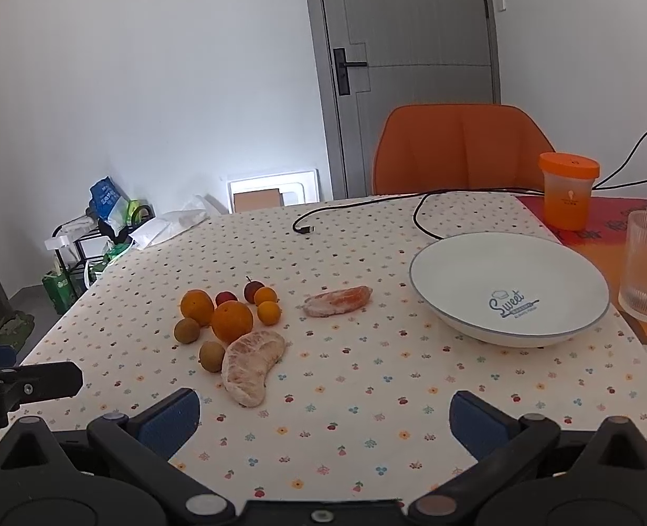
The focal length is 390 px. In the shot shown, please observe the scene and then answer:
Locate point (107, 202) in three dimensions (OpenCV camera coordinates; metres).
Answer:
(-1.116, -0.337, 1.802)

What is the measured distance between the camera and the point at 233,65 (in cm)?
168.9

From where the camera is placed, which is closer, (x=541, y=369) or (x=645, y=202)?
(x=541, y=369)

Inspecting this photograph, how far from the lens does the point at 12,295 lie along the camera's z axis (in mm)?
2212

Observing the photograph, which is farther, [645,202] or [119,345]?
[645,202]

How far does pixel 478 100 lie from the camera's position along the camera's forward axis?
5.588 ft

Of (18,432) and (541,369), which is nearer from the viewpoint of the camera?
(18,432)

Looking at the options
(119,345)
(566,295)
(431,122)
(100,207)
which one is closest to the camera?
(566,295)

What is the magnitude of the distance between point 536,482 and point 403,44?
6.286 ft

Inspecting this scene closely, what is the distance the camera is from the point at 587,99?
37.43 inches

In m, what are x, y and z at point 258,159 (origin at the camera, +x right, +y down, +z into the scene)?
(-0.322, -0.518, 1.895)

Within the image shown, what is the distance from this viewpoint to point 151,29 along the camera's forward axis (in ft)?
5.19

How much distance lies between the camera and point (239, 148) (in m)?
1.87

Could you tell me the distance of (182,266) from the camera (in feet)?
1.83

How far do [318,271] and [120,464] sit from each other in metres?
0.42

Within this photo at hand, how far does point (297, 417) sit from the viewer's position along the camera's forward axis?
0.894 ft

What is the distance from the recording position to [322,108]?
176.0 centimetres

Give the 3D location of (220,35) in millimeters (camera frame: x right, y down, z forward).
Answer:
(-492, -1109, 1619)

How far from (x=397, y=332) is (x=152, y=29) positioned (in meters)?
1.99

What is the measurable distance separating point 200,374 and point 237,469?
0.386 feet

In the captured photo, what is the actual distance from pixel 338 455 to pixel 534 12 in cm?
162.1

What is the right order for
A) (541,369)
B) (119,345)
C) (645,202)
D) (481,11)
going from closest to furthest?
(541,369) < (119,345) < (645,202) < (481,11)

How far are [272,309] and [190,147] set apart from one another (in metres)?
1.74
